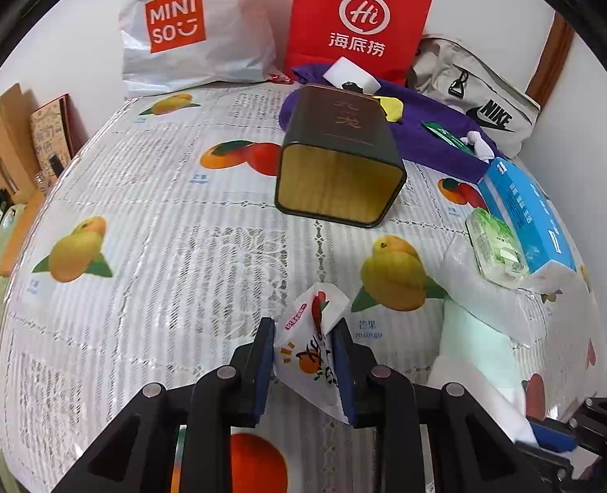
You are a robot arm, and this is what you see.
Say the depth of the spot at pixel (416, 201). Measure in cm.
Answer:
about 22.1 cm
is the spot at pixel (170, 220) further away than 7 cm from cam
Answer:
yep
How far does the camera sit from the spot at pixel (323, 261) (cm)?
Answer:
about 16.5 cm
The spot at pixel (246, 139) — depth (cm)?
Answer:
about 23.3 cm
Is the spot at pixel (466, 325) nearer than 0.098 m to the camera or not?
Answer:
nope
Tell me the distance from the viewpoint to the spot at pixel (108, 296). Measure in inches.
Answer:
about 4.8 in
